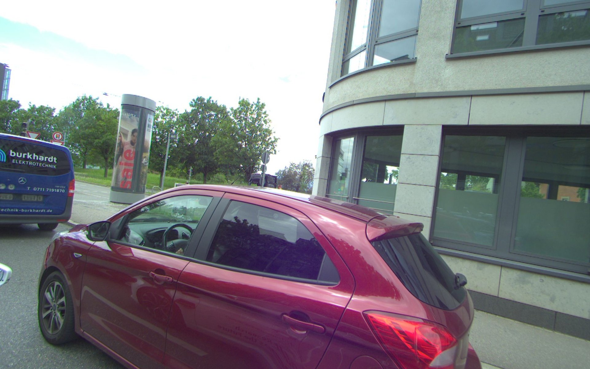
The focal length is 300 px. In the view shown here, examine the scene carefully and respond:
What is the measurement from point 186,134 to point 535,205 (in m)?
40.0

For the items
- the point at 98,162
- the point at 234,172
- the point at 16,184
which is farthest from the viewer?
the point at 98,162

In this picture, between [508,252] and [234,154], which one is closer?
[508,252]

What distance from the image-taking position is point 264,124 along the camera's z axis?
105ft

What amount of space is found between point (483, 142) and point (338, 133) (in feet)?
10.2

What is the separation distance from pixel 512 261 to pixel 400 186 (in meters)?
1.96

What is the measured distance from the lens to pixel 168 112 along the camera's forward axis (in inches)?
1499

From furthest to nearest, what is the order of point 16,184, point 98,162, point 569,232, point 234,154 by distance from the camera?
1. point 98,162
2. point 234,154
3. point 16,184
4. point 569,232

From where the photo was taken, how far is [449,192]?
5144mm

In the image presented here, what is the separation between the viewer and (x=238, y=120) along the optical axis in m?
33.5

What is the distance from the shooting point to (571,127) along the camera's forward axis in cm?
431

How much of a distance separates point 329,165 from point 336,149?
1.38ft

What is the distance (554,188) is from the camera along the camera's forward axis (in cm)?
442

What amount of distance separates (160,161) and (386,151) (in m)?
34.8

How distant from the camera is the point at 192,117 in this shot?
3984cm

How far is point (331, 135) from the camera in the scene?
281 inches

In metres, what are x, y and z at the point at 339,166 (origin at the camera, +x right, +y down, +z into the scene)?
(1.03, -0.60, 7.33)

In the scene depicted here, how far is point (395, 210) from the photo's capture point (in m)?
5.34

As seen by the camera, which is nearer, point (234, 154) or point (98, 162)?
point (234, 154)

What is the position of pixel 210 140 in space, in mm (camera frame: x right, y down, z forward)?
(-11347, -6664, 40016)

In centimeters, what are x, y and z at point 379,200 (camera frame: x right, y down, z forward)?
(161, 14, 589)

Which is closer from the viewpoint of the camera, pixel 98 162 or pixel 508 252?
pixel 508 252

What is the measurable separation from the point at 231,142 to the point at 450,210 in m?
28.6
